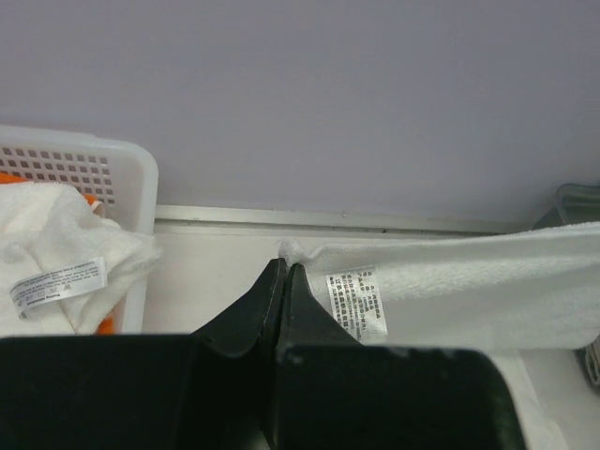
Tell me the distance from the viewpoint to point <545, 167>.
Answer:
485 mm
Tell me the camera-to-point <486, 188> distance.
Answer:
519 mm
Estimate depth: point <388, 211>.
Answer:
550 mm
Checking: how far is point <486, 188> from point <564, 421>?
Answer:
305 mm
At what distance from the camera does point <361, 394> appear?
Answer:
30 mm
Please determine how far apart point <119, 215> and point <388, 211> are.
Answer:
363 mm
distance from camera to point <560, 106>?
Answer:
388 mm
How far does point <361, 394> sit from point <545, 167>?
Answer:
567 mm
